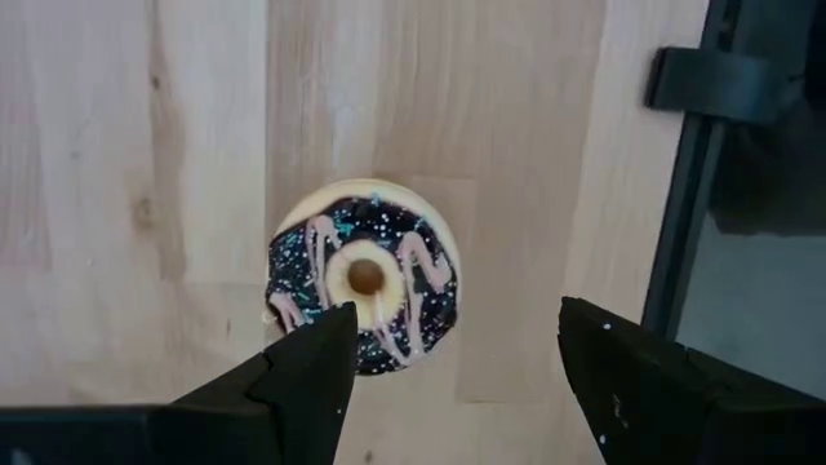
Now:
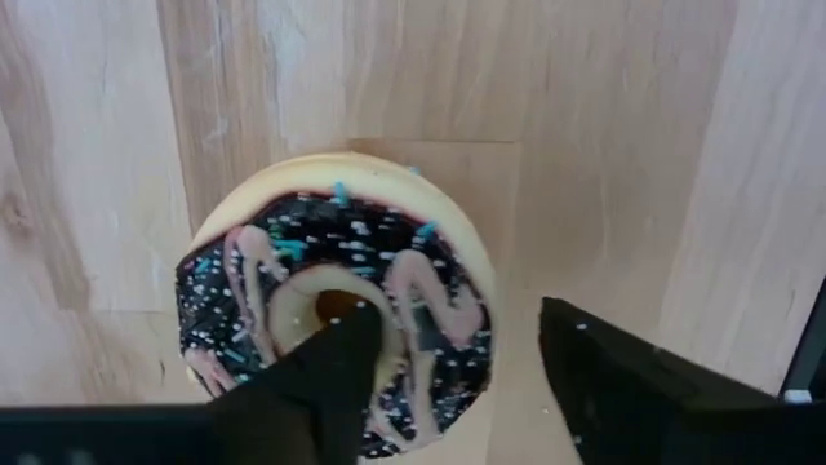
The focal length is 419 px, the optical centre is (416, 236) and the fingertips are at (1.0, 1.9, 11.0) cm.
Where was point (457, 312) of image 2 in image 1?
[437, 270]
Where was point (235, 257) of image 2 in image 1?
[312, 233]
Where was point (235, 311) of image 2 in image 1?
[307, 267]
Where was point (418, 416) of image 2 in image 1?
[412, 337]
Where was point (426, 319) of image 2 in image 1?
[419, 273]
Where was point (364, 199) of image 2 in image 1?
[389, 202]
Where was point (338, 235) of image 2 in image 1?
[373, 221]
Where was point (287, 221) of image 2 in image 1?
[345, 213]
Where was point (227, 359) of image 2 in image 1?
[298, 298]
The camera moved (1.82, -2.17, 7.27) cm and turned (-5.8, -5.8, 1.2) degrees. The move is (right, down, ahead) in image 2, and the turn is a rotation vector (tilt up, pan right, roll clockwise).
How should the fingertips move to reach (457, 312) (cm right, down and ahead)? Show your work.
In image 1: (437, 270)
Lens distortion: small
Without the rotation = (437, 270) rotated by (5.8, 5.8, -1.2) degrees = (480, 227)
Shift in y = 227 − 312 = -85 px
Pixels from centre = 227 − 236 = -9 px
Depth = (focal length × move down − pixels from centre × move ahead) ÷ shift = (419 × (-2.17) − (-9) × 7.27) ÷ (-85) = (-909.23 − (-65.43)) ÷ (-85) = -843.8 ÷ (-85) = 9.9 cm
Right of the camera = (x − centre x) × depth ÷ focal length = (457 − 416) × 9.9 ÷ 419 = 1.0 cm
Down from the camera = (y − centre y) × depth ÷ focal length = (312 − 236) × 9.9 ÷ 419 = 1.8 cm
Offset = (right, down, depth) − fingertips = (1.0, 1.8, 9.9) − (1.0, 1.9, 11.0) = (0.0, -0.1, -1.1) cm
Would closing now pinch that exact spot? yes
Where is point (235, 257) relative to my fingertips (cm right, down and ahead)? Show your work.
In image 1: (312, 233)
Lens distortion: small
Without the rotation = (312, 233) rotated by (5.8, 5.8, -1.2) degrees = (355, 193)
Shift in x = 355 − 235 = 120 px
Pixels from centre = 355 − 416 = -61 px
Depth = (focal length × move right − pixels from centre × move ahead) ÷ shift = (419 × 1.82 − (-61) × 7.27) ÷ 120 = (762.58 − (-443.47)) ÷ 120 = 1206.05 ÷ 120 = 10.1 cm
Right of the camera = (x − centre x) × depth ÷ focal length = (235 − 416) × 10.1 ÷ 419 = -4.4 cm
Down from the camera = (y − centre y) × depth ÷ focal length = (257 − 236) × 10.1 ÷ 419 = 0.5 cm
Offset = (right, down, depth) − fingertips = (-4.4, 0.5, 10.1) − (1.0, 1.9, 11.0) = (-5.4, -1.4, -0.9) cm
Would closing now pinch that exact spot? no
